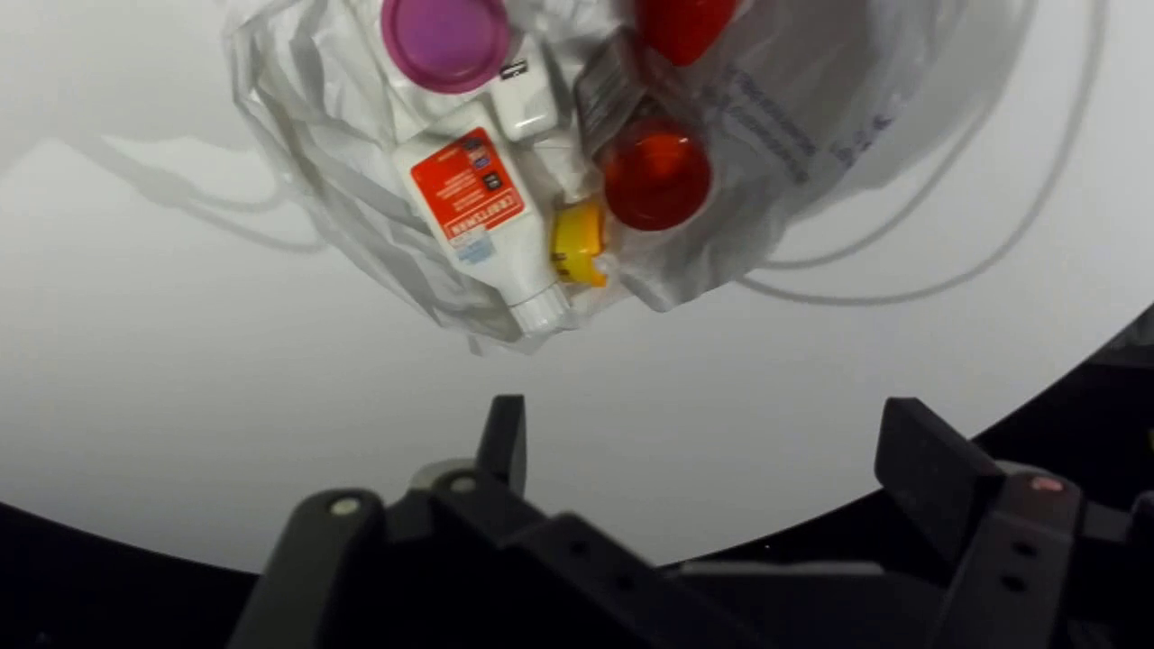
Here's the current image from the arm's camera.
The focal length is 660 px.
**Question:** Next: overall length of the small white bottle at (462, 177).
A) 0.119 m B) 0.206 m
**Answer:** A)

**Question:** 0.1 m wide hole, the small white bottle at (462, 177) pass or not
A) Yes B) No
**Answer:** A)

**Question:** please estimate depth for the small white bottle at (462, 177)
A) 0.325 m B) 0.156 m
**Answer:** A)

